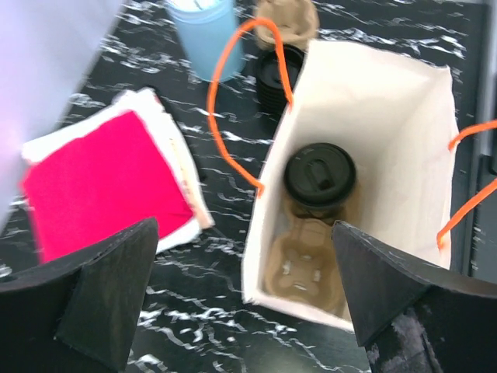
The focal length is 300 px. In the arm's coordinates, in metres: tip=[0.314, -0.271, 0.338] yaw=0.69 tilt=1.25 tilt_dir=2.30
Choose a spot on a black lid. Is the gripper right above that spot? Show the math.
Black lid: pixel (320, 172)
Where the gripper would land: (257, 250)
Offset right in the picture ≈ 0.063 m
Offset up in the picture ≈ 0.117 m
Picture right, in the arm's axes = (cos(yaw), sin(yaw)) = (cos(0.69), sin(0.69)) = (0.771, 0.637)
Picture up, in the arm's axes = (-sin(yaw), cos(yaw)) = (-0.637, 0.771)
Move = offset right × picture right + offset up × picture up = 0.063 × (0.771, 0.637) + 0.117 × (-0.637, 0.771) = (-0.026, 0.130) m
Goal = tip + move = (0.314, -0.271) + (-0.026, 0.130) = (0.288, -0.141) m
Distance to move = √((-0.026)² + 0.130²) = 0.133 m
Lined up (within 0.02 m)? 0.133 ≥ 0.02, so no
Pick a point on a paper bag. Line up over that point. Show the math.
Paper bag: pixel (378, 104)
Where the gripper would land: (257, 250)
Offset right in the picture ≈ 0.113 m
Offset up in the picture ≈ 0.148 m
Picture right, in the arm's axes = (cos(yaw), sin(yaw)) = (cos(0.69), sin(0.69)) = (0.771, 0.637)
Picture up, in the arm's axes = (-sin(yaw), cos(yaw)) = (-0.637, 0.771)
Move = offset right × picture right + offset up × picture up = 0.113 × (0.771, 0.637) + 0.148 × (-0.637, 0.771) = (-0.007, 0.186) m
Goal = tip + move = (0.314, -0.271) + (-0.007, 0.186) = (0.307, -0.085) m
Distance to move = √((-0.007)² + 0.186²) = 0.186 m
Lined up already (within 0.02 m)? 0.186 ≥ 0.02, so no
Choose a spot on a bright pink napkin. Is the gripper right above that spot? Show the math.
Bright pink napkin: pixel (109, 180)
Where the gripper would land: (257, 250)
Offset right in the picture ≈ -0.248 m
Offset up in the picture ≈ 0.146 m
Picture right, in the arm's axes = (cos(yaw), sin(yaw)) = (cos(0.69), sin(0.69)) = (0.771, 0.637)
Picture up, in the arm's axes = (-sin(yaw), cos(yaw)) = (-0.637, 0.771)
Move = offset right × picture right + offset up × picture up = -0.248 × (0.771, 0.637) + 0.146 × (-0.637, 0.771) = (-0.284, -0.045) m
Goal = tip + move = (0.314, -0.271) + (-0.284, -0.045) = (0.030, -0.316) m
Distance to move = √((-0.284)² + (-0.045)²) = 0.288 m
Lined up (within 0.02 m)? 0.288 ≥ 0.02, so no
